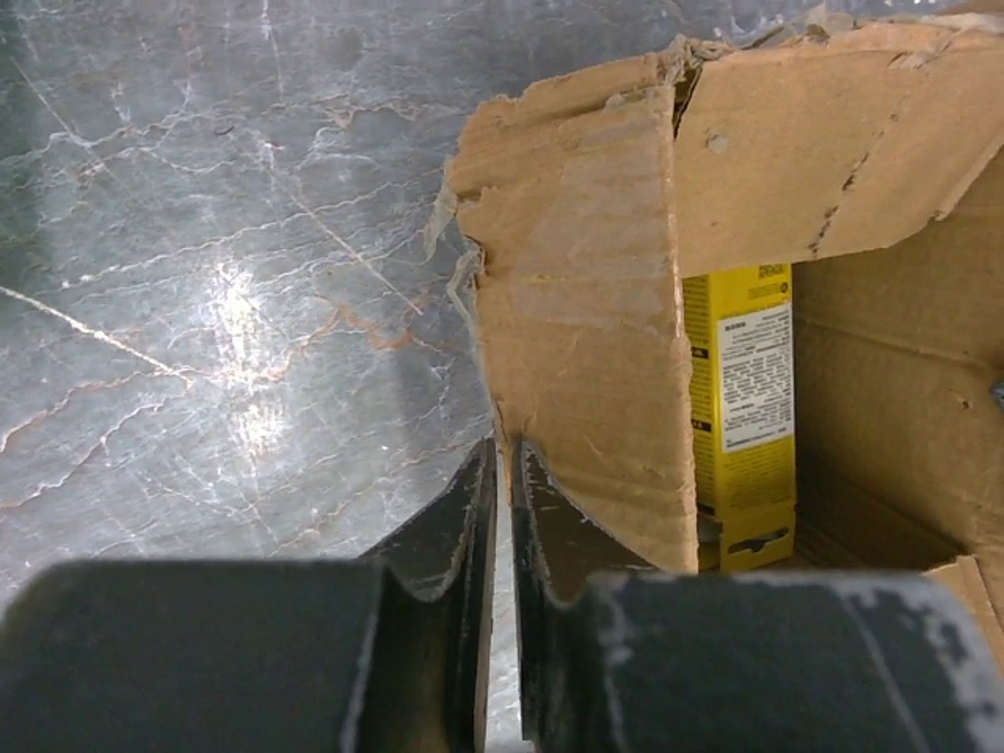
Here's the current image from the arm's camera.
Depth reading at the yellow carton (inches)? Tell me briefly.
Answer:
8.7 inches, roughly.
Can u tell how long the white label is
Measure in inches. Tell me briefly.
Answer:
2.0 inches end to end.
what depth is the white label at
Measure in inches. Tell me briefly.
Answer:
8.9 inches or so.
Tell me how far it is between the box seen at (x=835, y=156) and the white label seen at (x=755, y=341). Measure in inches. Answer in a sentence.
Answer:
I get 4.2 inches.
